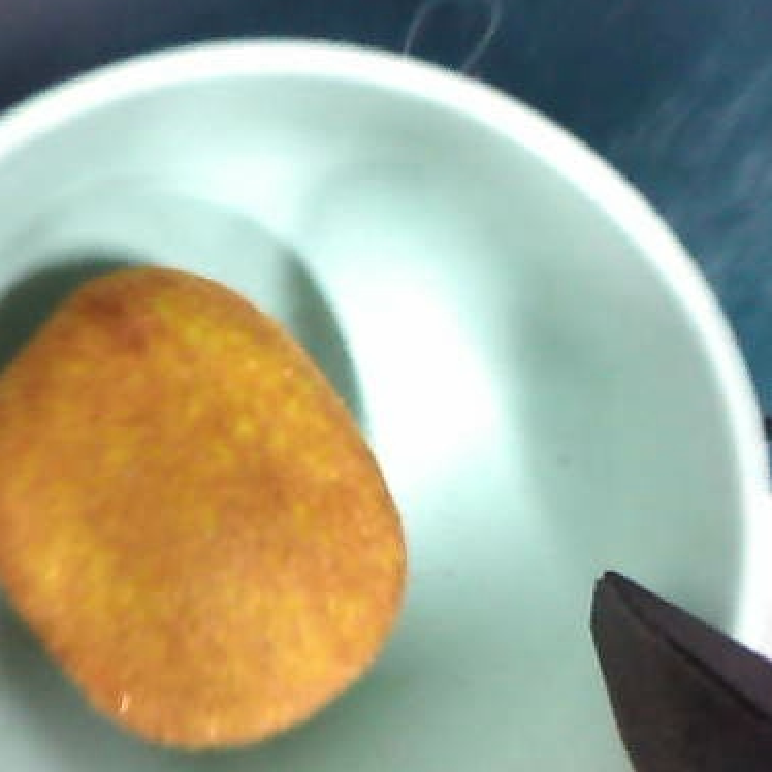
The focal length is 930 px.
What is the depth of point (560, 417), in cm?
16.4
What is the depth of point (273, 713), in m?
0.130
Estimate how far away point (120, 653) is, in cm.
12.8
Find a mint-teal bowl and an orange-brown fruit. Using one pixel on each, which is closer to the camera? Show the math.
Mint-teal bowl: at (570, 397), depth ≈ 16.0 cm
Orange-brown fruit: at (180, 502), depth ≈ 12.6 cm
Compare the depths: 12.6 < 16.0
Answer: orange-brown fruit
